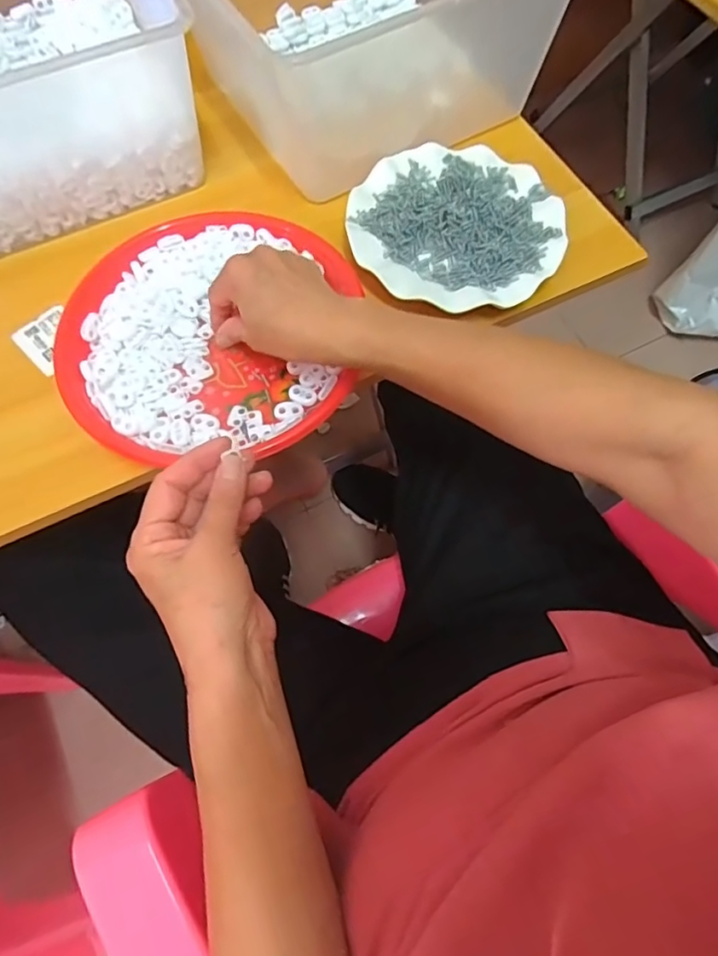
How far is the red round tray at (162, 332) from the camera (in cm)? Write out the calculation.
Endpoints: (54, 375), (356, 375)
True size ≈ 24.3 cm
Size in pixels = 356 - 54 = 302 px
Focal length ≈ 560 px
Depth = focal length · true size / size in pixels = 560 · 24.3 / 302 = 45.1 cm
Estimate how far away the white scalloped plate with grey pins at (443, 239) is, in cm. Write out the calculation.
Endpoints: (345, 228), (567, 228)
True size ≈ 19.5 cm
Size in pixels = 567 - 345 = 222 px
Depth = focal length · true size / size in pixels = 560 · 19.5 / 222 = 49.2 cm
